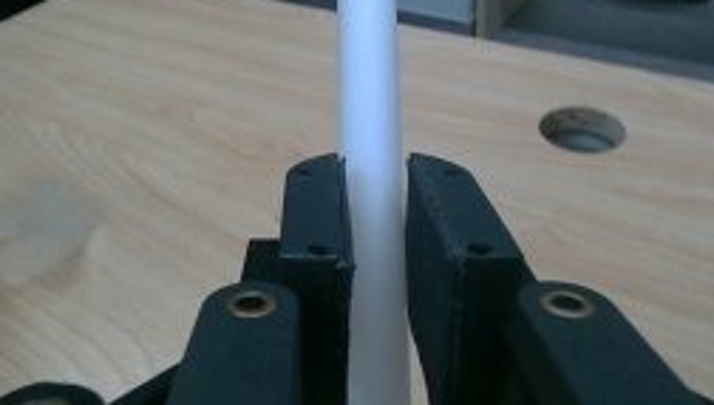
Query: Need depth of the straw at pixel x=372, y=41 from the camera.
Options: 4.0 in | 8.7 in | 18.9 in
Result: 4.0 in
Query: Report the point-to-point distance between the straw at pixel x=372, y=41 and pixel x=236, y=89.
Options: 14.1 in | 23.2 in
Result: 14.1 in
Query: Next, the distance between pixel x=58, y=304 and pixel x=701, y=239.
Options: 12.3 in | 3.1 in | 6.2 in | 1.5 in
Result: 12.3 in
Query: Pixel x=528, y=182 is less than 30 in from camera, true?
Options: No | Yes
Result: Yes
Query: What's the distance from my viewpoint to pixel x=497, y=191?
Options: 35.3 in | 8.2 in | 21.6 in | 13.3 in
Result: 13.3 in
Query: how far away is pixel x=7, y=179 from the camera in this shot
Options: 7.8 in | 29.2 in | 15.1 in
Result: 15.1 in
